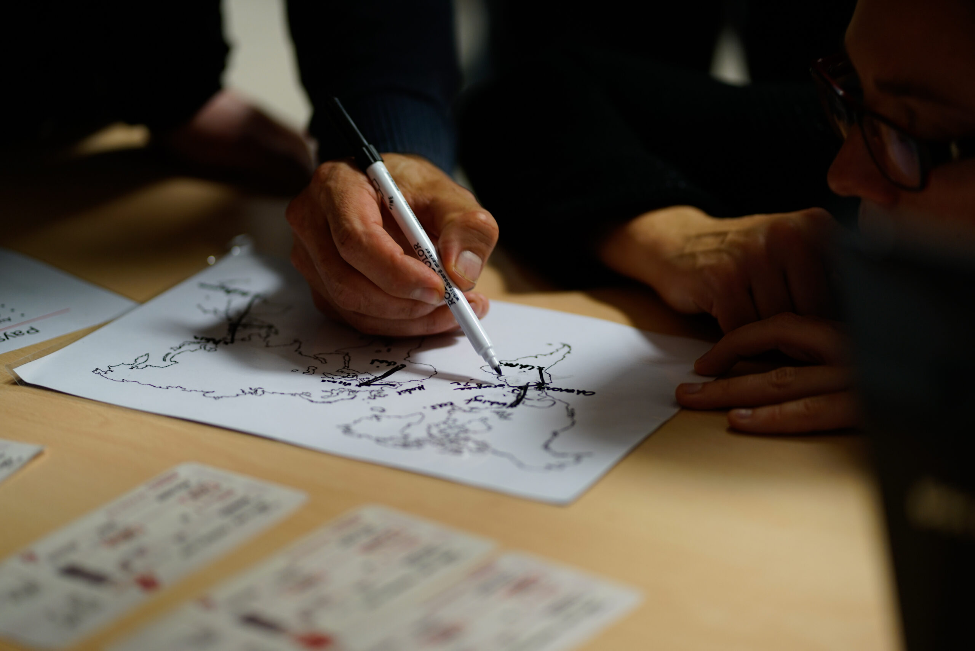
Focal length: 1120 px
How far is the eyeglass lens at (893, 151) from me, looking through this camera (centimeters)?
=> 48.1 cm
